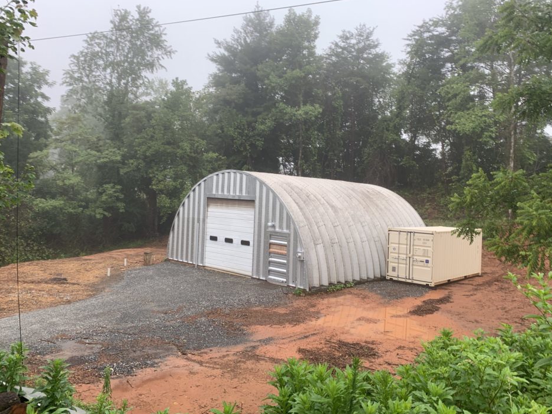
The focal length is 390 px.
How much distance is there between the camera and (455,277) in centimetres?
1397

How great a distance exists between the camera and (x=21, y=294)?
12.0 metres

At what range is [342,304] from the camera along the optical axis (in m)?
10.8

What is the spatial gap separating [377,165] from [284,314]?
923 inches

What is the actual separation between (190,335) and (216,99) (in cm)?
2582

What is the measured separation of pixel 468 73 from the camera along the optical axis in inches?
972

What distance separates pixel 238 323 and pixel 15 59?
23.4 feet

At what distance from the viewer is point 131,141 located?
91.0ft

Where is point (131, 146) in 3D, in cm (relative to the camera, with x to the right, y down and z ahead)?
(-1047, -438, 2797)

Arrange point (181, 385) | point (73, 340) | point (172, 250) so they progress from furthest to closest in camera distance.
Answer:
point (172, 250) → point (73, 340) → point (181, 385)

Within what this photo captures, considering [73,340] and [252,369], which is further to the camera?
[73,340]

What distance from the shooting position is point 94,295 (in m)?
12.1

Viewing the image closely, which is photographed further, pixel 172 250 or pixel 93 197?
pixel 93 197

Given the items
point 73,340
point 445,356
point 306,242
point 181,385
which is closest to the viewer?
point 445,356

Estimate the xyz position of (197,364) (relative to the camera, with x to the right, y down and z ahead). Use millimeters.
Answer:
(-1370, 2734, 6750)

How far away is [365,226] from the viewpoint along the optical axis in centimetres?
1457

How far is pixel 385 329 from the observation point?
8756 mm

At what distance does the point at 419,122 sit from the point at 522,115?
2291 centimetres

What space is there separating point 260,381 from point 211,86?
3067cm

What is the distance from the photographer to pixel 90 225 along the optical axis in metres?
27.8

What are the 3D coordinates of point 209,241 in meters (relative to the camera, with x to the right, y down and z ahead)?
(-2.82, 1.45, 16.48)

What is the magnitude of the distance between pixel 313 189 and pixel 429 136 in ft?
62.7

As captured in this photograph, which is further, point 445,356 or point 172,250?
point 172,250
